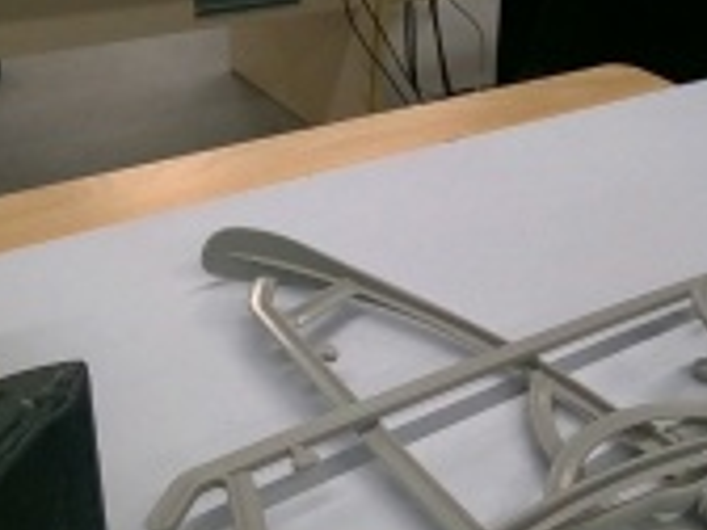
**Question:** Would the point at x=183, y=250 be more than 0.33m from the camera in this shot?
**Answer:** yes

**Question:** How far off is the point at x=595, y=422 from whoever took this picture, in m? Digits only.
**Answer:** 0.353

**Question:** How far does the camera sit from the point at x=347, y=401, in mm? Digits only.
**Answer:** 360

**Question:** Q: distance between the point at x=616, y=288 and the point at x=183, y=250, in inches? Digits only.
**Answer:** 8.8

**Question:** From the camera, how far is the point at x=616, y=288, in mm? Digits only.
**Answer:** 467

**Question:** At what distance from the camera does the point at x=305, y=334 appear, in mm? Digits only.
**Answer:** 419

